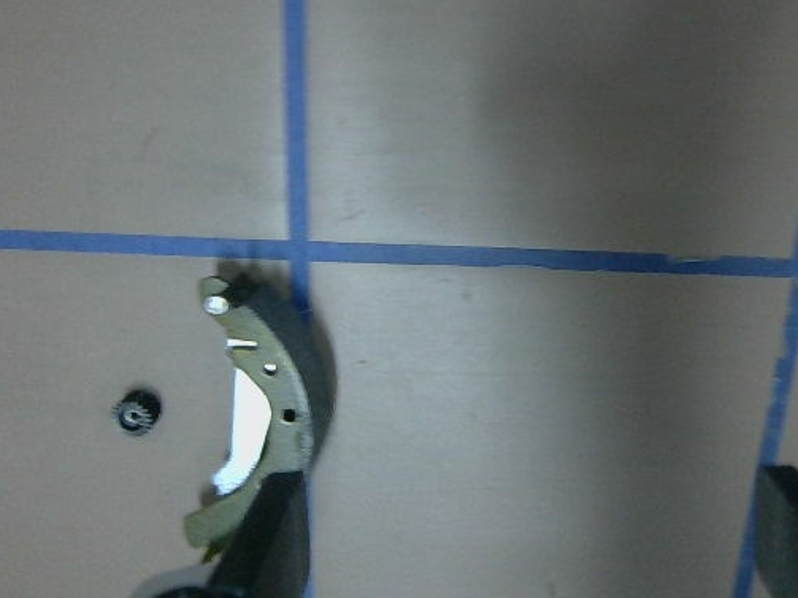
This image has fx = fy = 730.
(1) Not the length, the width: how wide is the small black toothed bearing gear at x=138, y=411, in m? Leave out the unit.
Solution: 0.023
